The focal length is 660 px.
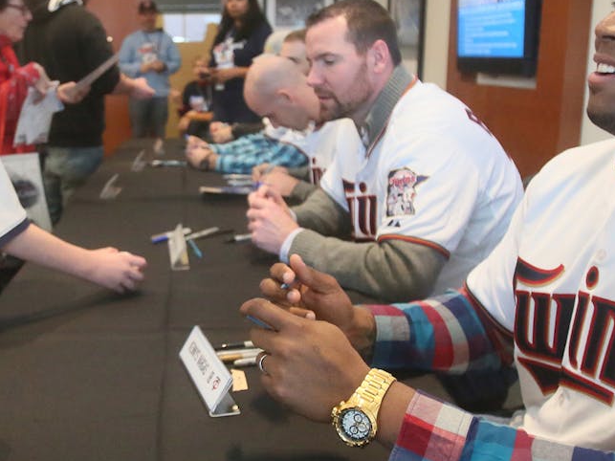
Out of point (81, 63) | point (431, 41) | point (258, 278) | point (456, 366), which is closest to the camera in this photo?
point (456, 366)

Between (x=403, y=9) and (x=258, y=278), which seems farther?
(x=403, y=9)

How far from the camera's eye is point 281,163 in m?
3.07

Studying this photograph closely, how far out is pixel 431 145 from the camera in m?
1.52

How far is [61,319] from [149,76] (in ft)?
15.5

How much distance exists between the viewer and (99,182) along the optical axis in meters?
2.66

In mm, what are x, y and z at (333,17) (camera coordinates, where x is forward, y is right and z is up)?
(1820, 67, 594)

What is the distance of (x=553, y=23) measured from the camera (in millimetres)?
2870

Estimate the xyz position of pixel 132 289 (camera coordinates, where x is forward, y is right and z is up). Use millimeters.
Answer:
(1338, -364, -121)

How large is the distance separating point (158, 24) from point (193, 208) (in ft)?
14.6

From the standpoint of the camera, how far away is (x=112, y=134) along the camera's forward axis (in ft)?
20.8

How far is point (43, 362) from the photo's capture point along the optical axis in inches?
39.8

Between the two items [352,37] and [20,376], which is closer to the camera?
[20,376]

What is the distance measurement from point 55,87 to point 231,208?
95 cm

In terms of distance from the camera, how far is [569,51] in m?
2.77

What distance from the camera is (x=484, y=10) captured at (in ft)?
11.4

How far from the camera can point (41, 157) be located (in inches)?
121

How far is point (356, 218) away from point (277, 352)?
121 cm

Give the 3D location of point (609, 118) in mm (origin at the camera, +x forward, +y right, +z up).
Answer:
(923, 387, 151)

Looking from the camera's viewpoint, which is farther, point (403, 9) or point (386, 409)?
point (403, 9)

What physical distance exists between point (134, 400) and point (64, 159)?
2.44m

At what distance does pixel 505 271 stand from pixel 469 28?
2900 millimetres

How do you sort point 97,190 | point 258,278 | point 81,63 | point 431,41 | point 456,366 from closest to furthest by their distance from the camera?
point 456,366
point 258,278
point 97,190
point 81,63
point 431,41
